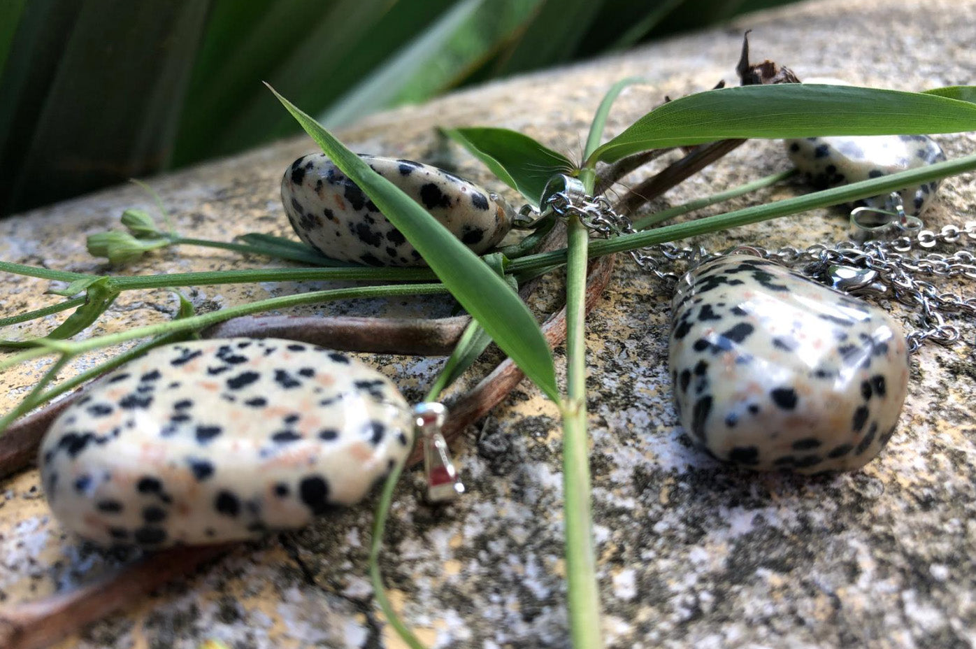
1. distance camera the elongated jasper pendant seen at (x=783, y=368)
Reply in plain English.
79 mm from the camera.
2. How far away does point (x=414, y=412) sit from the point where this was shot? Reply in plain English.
Its depth is about 77 mm.
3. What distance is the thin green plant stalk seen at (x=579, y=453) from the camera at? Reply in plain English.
73 mm.
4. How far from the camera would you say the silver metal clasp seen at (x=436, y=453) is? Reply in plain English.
78 mm, roughly.
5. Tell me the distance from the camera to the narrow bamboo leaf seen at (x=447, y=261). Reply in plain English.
The narrow bamboo leaf seen at (x=447, y=261) sits about 77 mm away.
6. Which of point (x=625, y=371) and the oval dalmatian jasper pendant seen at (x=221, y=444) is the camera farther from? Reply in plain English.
The farther one is point (x=625, y=371).
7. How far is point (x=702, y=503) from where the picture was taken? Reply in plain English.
82 mm, roughly.
